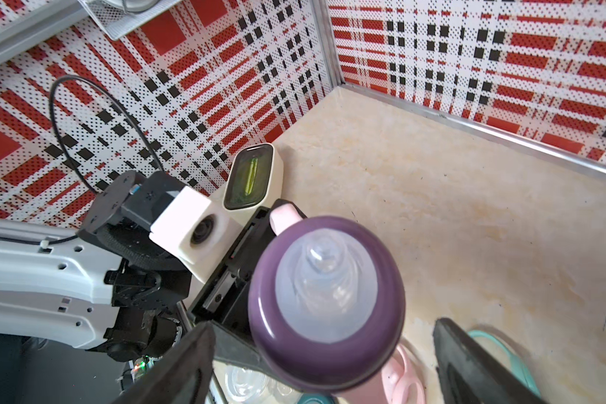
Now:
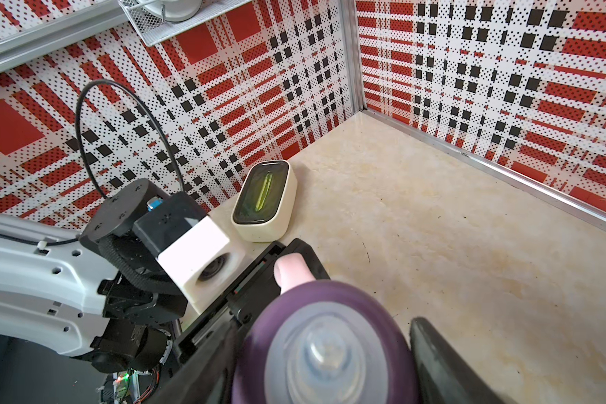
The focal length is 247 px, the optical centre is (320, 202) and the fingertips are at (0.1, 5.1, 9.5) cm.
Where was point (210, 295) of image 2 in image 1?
[209, 261]
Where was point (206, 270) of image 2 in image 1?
[197, 233]
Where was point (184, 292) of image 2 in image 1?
[181, 255]
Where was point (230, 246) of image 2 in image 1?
[213, 207]
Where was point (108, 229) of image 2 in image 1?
[103, 219]
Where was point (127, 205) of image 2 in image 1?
[118, 196]
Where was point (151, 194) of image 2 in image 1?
[137, 182]
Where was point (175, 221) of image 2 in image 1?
[158, 197]
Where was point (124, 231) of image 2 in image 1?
[118, 220]
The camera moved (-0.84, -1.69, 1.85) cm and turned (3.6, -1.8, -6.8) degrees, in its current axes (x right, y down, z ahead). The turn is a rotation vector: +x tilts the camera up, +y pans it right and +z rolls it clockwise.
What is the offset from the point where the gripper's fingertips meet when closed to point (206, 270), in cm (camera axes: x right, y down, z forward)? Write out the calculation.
In image 1: (197, 233)
Lens distortion: small
With the camera's turn undone = (197, 233) rotated by (-3.6, 1.8, 6.8) degrees = (202, 234)
Shift in y = 234 − 270 = -36 px
Pixels from centre = 234 − 202 = 32 px
Depth = (focal length × move down − pixels from centre × move ahead) ÷ shift = (247 × (-1.69) − 32 × 1.85) ÷ (-36) = (-417.43 − 59.2) ÷ (-36) = -476.63 ÷ (-36) = 13.2 cm
Right of the camera ≈ -6.1 cm
Down from the camera ≈ 3.4 cm
From the fingertips = (right, down, depth) − fingertips = (-6.1, 3.4, 13.2) − (0.1, 5.1, 9.5) = (-6.2, -1.7, 3.7) cm
Between the fingers? no
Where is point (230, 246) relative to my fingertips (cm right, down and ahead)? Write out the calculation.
In image 1: (213, 207)
Lens distortion: small
With the camera's turn undone = (213, 207) rotated by (-3.6, 1.8, 6.8) degrees = (221, 210)
Shift in y = 210 − 246 = -36 px
Pixels from centre = 210 − 202 = 8 px
Depth = (focal length × move down − pixels from centre × move ahead) ÷ shift = (247 × (-1.69) − 8 × 1.85) ÷ (-36) = (-417.43 − 14.8) ÷ (-36) = -432.23 ÷ (-36) = 12.0 cm
Right of the camera = (x − centre x) × depth ÷ focal length = (230 − 320) × 12.0 ÷ 247 = -4.4 cm
Down from the camera = (y − centre y) × depth ÷ focal length = (246 − 202) × 12.0 ÷ 247 = 2.1 cm
From the fingertips = (right, down, depth) − fingertips = (-4.4, 2.1, 12.0) − (0.1, 5.1, 9.5) = (-4.5, -3.0, 2.5) cm
Between the fingers? no
